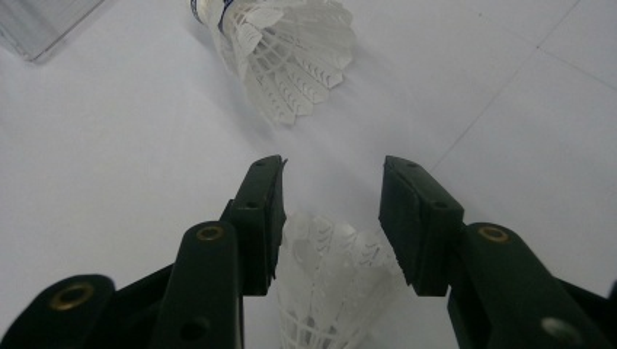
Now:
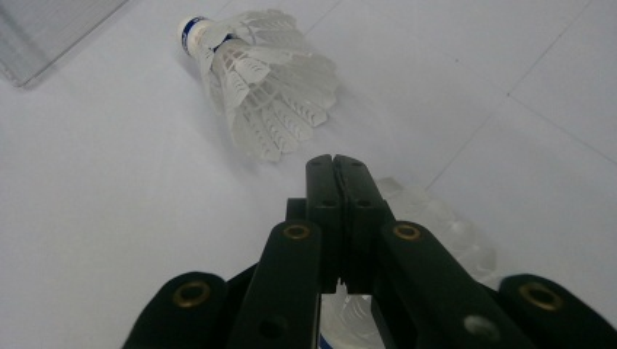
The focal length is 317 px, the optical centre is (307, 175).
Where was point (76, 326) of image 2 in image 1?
hidden
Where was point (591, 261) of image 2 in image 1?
out of view
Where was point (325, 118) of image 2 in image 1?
[340, 79]
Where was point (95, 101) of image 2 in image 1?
[105, 72]
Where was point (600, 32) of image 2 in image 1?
out of view
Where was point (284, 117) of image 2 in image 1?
[298, 80]
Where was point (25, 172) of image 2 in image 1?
[37, 145]
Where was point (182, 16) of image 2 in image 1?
out of view
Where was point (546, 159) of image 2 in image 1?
[582, 112]
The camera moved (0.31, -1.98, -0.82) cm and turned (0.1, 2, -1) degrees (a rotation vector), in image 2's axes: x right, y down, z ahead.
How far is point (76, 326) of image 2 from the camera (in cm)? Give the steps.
In image 1: hidden, so can't triangulate
Estimated depth: about 16.8 cm
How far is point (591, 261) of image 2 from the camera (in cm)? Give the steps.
In image 1: out of view, so can't triangulate
Estimated depth: about 15.2 cm
